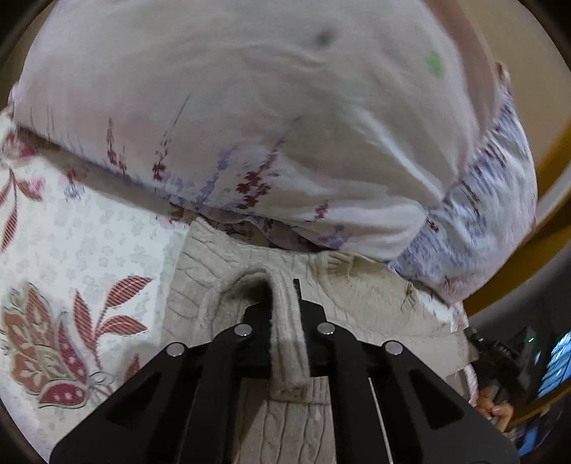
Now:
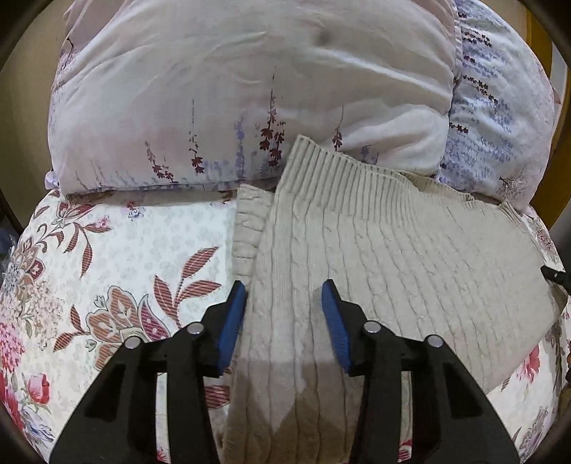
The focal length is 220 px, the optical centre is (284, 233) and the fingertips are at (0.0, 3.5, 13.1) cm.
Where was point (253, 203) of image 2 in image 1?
[204, 248]
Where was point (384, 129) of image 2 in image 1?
[371, 216]
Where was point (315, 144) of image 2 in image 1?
[296, 207]
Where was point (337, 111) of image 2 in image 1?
[339, 183]
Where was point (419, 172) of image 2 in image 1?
[379, 260]
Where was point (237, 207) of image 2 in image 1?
[185, 243]
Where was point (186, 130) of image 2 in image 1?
[162, 130]
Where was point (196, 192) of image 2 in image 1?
[145, 192]
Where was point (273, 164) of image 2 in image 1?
[242, 207]
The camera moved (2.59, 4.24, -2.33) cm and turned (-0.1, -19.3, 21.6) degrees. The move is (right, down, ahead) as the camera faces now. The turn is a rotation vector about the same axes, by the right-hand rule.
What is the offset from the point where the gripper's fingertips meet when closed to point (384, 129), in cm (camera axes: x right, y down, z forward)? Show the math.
Match in image 1: (371, 216)
Lens distortion: too large to triangulate
Estimated depth ≈ 16.9 cm
Right of the camera ≈ 9.2 cm
Down from the camera ≈ -9.5 cm
Offset = (right, down, depth) - fingertips = (9.2, -9.5, 16.9) - (0.0, 3.5, 13.1) = (9.2, -13.0, 3.8) cm
If I closed now, would that point be between the fingertips? no
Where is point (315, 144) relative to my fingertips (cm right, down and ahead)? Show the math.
Match in image 1: (296, 207)
Lens distortion: small
With the camera's turn undone = (296, 207) rotated by (0.1, 19.3, -21.6) degrees = (361, 187)
Disparity in x = 361 - 315 = 46 px
Pixels from centre = 361 - 284 = 77 px
Depth = (focal length · move right - pixels from centre · move ahead) / disparity = (220 · 2.59 - 77 · (-2.33)) / 46 = (569.8 - (-179.41)) / 46 = 749.21 / 46 = 16.3 cm
Right of the camera ≈ 2.5 cm
Down from the camera ≈ -7.1 cm
Offset = (right, down, depth) - fingertips = (2.5, -7.1, 16.3) - (0.0, 3.5, 13.1) = (2.5, -10.6, 3.2) cm
If I closed now, would that point be between the fingertips? no
